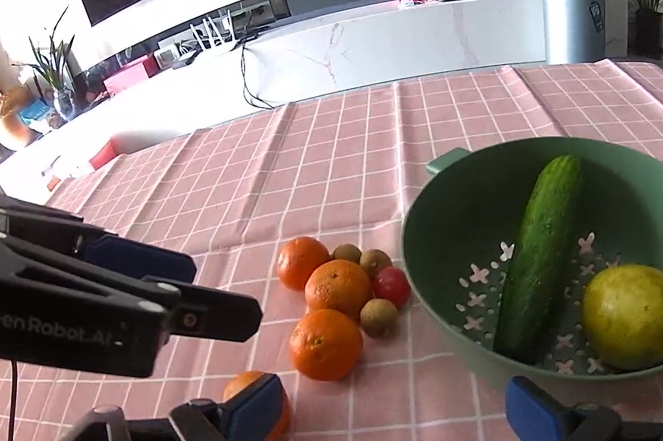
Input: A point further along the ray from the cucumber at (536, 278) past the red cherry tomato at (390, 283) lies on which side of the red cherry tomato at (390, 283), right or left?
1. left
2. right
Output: 1
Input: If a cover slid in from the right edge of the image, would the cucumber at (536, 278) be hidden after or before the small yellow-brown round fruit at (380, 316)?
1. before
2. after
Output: 1
